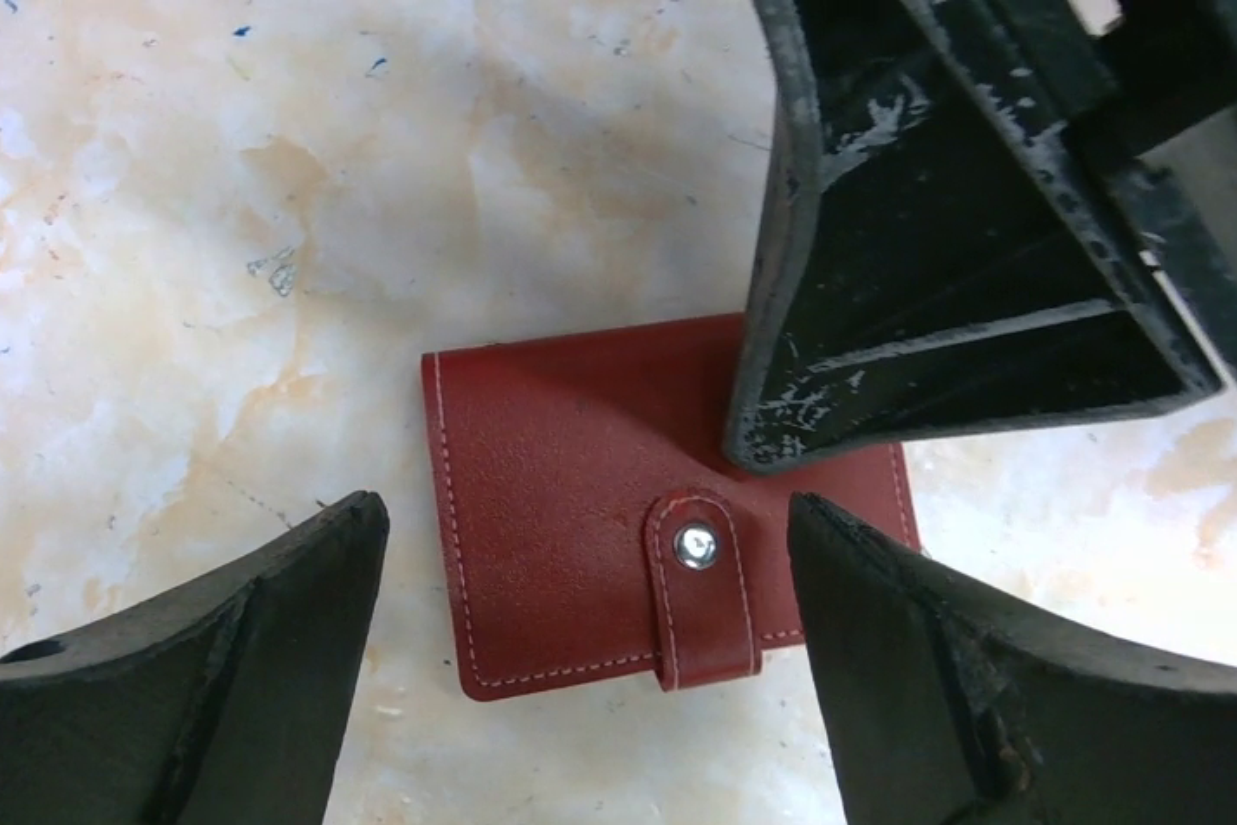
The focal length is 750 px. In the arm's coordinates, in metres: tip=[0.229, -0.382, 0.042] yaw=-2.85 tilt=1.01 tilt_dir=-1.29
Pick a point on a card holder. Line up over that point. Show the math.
Card holder: at (581, 503)
Spot straight below the gripper: (582, 513)
Gap right in the image ≈ 0.000 m
Gap up in the image ≈ 0.002 m
Image right, in the arm's axes = (cos(yaw), sin(yaw)) = (cos(-2.85), sin(-2.85)) = (-0.958, -0.287)
Image up, in the arm's axes = (-sin(yaw), cos(yaw)) = (0.287, -0.958)
Move = gap right × image right + gap up × image up = 0.000 × (-0.958, -0.287) + 0.002 × (0.287, -0.958) = (0.001, -0.002) m
New position = tip + move = (0.229, -0.382) + (0.001, -0.002) = (0.230, -0.384) m
Distance to move = √(0.001² + (-0.002)²) = 0.002 m
Already lined up (within 0.02 m)? 0.002 < 0.02, so yes
